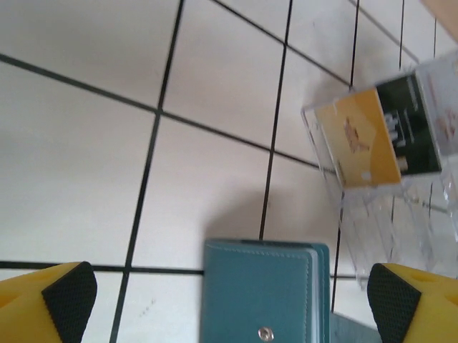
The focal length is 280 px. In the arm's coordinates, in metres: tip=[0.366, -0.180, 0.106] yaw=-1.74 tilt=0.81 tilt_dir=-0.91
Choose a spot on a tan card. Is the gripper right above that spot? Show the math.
Tan card: pixel (361, 139)
Spot straight below the gripper: (139, 241)
Gap right in the picture ≈ 0.180 m
Gap up in the picture ≈ 0.079 m
Picture right, in the arm's axes = (cos(yaw), sin(yaw)) = (cos(-1.74), sin(-1.74)) = (-0.168, -0.986)
Picture up, in the arm's axes = (-sin(yaw), cos(yaw)) = (0.986, -0.168)
Move = gap right × picture right + gap up × picture up = 0.180 × (-0.168, -0.986) + 0.079 × (0.986, -0.168) = (0.048, -0.191) m
Target = tip + move = (0.366, -0.180) + (0.048, -0.191) = (0.414, -0.371) m
Distance to move = √(0.048² + (-0.191)²) = 0.197 m
Lined up (within 0.02 m)? 0.197 ≥ 0.02, so no
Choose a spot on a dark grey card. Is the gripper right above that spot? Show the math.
Dark grey card: pixel (413, 121)
Spot straight below the gripper: (139, 241)
Gap right in the picture ≈ 0.199 m
Gap up in the picture ≈ 0.091 m
Picture right, in the arm's axes = (cos(yaw), sin(yaw)) = (cos(-1.74), sin(-1.74)) = (-0.168, -0.986)
Picture up, in the arm's axes = (-sin(yaw), cos(yaw)) = (0.986, -0.168)
Move = gap right × picture right + gap up × picture up = 0.199 × (-0.168, -0.986) + 0.091 × (0.986, -0.168) = (0.056, -0.212) m
Target = tip + move = (0.366, -0.180) + (0.056, -0.212) = (0.422, -0.392) m
Distance to move = √(0.056² + (-0.212)²) = 0.219 m
Lined up (within 0.02 m)? 0.219 ≥ 0.02, so no
